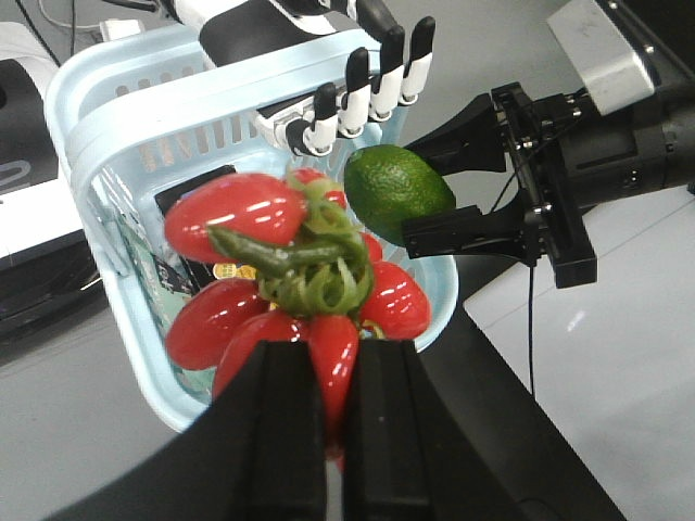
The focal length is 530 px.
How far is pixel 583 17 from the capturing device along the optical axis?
0.23 meters

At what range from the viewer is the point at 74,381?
989mm

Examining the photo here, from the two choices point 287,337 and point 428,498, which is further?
point 287,337

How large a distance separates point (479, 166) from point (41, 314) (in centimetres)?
80.5

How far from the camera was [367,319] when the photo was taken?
141 mm

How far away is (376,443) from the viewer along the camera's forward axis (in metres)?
0.08

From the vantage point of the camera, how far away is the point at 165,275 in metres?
0.45

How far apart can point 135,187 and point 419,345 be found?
320 millimetres

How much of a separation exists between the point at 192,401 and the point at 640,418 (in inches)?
28.10

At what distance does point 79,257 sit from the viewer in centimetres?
88.5

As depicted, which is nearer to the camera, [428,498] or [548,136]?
[428,498]

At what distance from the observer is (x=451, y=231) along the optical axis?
0.977ft

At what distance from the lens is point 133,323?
1.209 ft

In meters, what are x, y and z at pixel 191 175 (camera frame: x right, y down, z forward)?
(-0.149, -0.065, 0.561)

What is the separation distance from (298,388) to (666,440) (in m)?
0.88

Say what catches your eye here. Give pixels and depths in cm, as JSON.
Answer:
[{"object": "light-blue basket", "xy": [98, 87], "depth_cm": 42.3}]

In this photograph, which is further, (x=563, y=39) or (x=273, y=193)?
(x=563, y=39)

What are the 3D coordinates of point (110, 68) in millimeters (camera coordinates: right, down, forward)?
(-174, -132, 419)
